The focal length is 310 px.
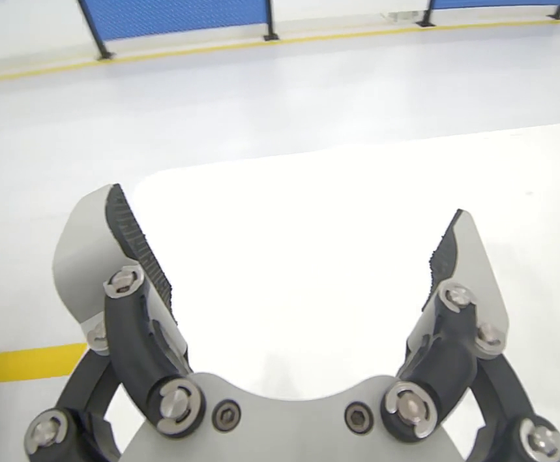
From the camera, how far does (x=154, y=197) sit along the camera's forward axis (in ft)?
1.427

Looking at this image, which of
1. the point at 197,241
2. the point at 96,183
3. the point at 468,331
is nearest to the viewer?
the point at 468,331

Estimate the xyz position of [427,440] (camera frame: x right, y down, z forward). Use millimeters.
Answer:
(27, 38, 58)

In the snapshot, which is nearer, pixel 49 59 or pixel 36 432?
pixel 36 432

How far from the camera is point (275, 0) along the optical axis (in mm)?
2263

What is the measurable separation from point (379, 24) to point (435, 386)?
3.226 m

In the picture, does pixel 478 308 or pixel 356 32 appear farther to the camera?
pixel 356 32

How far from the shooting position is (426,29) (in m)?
2.547

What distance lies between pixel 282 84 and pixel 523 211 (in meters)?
1.950

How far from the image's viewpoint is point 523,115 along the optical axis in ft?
5.523

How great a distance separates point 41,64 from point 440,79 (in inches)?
121.39

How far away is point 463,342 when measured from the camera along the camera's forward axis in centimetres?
7.6

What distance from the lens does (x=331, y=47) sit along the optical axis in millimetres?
2375

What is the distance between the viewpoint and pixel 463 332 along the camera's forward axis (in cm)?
7.9

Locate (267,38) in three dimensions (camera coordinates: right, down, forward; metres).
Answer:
(-0.108, -1.613, 2.457)

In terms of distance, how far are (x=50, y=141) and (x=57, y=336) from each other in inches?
49.29

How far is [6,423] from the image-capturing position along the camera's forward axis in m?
0.964

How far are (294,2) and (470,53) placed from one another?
1.447 meters

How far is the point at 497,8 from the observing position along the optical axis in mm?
2505

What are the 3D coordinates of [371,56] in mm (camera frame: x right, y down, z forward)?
(706, -1346, 2256)

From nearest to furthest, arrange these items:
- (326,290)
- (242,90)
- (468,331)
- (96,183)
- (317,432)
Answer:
(317,432), (468,331), (326,290), (96,183), (242,90)

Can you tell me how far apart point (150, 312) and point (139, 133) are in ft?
6.414

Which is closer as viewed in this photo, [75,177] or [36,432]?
[36,432]
